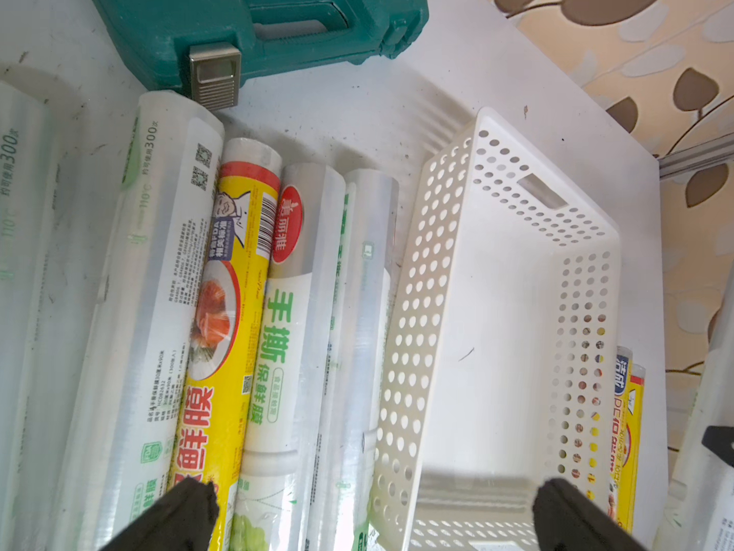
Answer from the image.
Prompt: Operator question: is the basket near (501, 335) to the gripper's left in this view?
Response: No

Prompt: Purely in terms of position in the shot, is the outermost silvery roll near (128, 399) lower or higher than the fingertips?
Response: Higher

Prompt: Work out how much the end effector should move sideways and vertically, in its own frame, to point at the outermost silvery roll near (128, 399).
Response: 12.5 centimeters to the left / 3.2 centimeters down

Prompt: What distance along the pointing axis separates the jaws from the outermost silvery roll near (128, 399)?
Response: 7.1 centimeters

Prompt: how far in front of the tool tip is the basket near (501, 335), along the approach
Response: 27.0 centimeters

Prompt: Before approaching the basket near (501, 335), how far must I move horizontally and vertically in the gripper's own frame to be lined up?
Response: 14.4 centimeters to the right / 12.2 centimeters down

